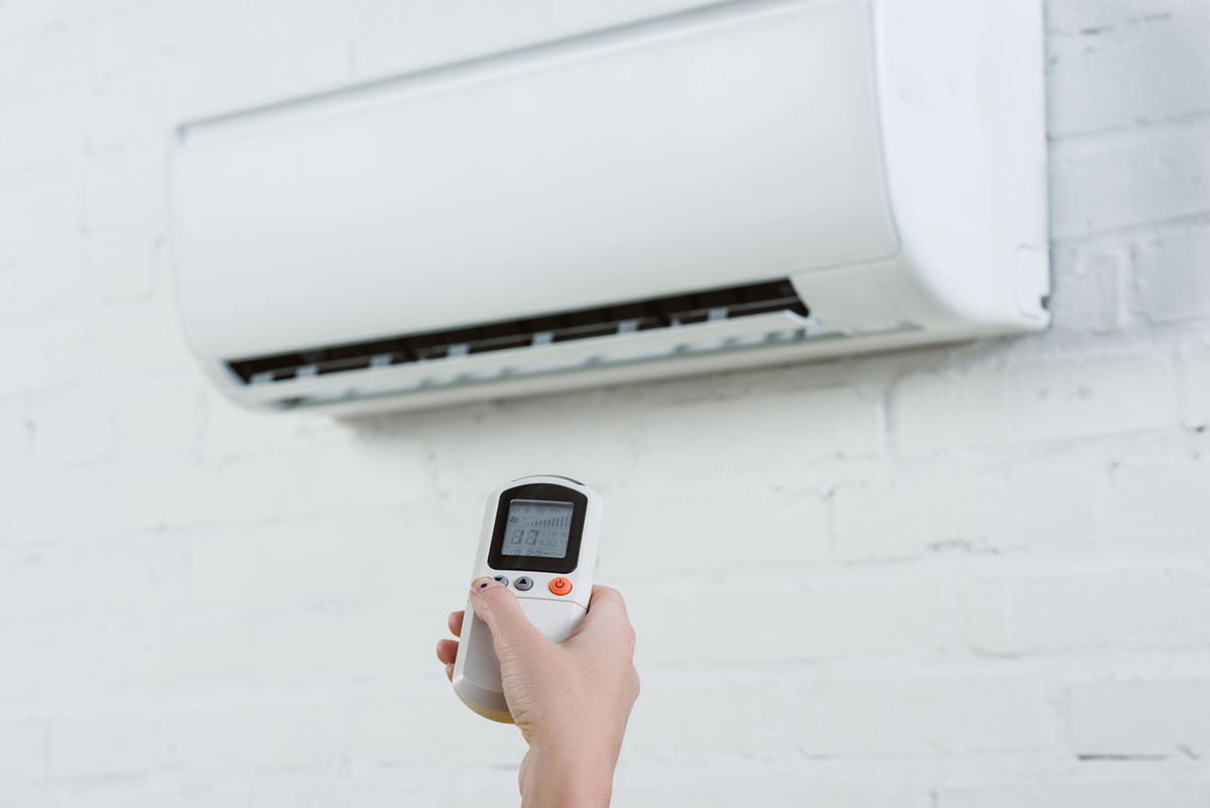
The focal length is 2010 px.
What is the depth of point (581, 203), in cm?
117.3
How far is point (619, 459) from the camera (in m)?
1.402
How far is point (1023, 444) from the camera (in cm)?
126.1
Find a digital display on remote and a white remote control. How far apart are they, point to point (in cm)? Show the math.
Digital display on remote: at (537, 529), depth ≈ 106.8 cm
White remote control: at (534, 573), depth ≈ 105.3 cm
Difference across the image ≈ 2.3 cm
Depth difference = 106.8 − 105.3 = 1.5 cm
Total distance = √(difference across the image² + depth difference²) = √(2.3² + 1.5²) = 2.7 cm
